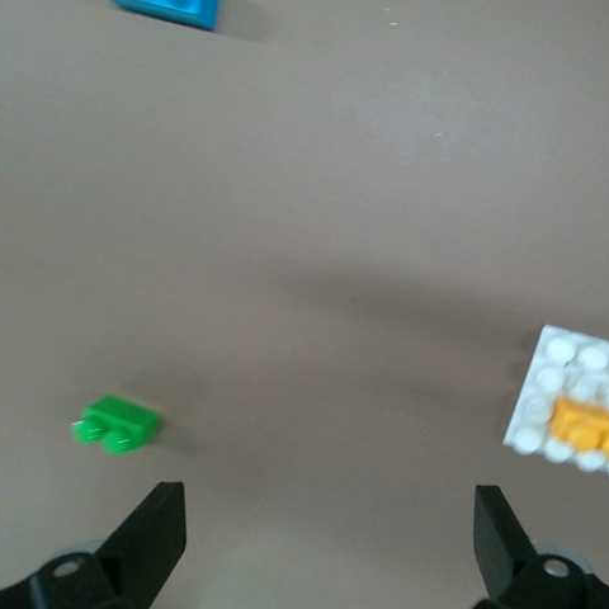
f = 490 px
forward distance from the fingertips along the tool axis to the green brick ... 13.1 inches.
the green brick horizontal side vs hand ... Left.
